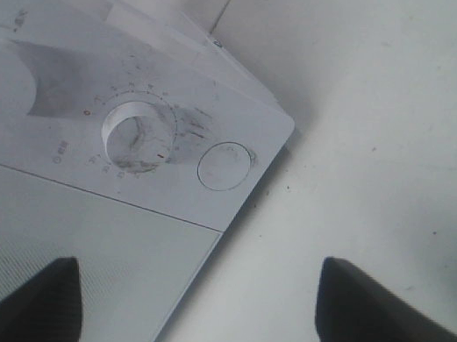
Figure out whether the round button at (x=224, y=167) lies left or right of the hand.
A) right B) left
A)

